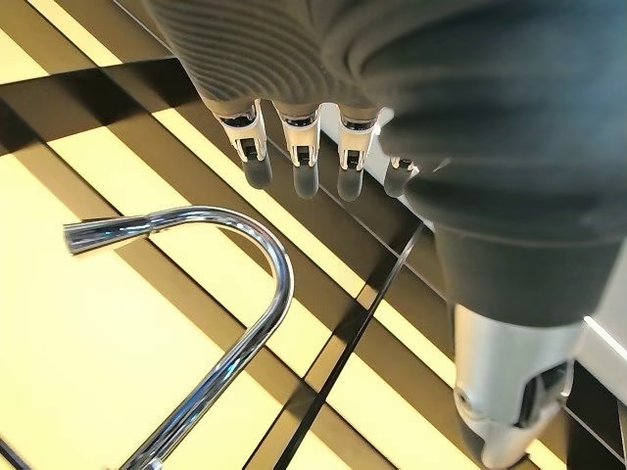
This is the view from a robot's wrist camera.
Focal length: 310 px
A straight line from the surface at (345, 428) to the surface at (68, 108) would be 77.4 centimetres long.
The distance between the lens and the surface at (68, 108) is 59.1 centimetres.
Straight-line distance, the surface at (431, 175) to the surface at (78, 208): 63.5 centimetres.
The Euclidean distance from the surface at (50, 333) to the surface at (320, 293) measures 43.9 centimetres.
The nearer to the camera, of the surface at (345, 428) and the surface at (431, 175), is the surface at (431, 175).
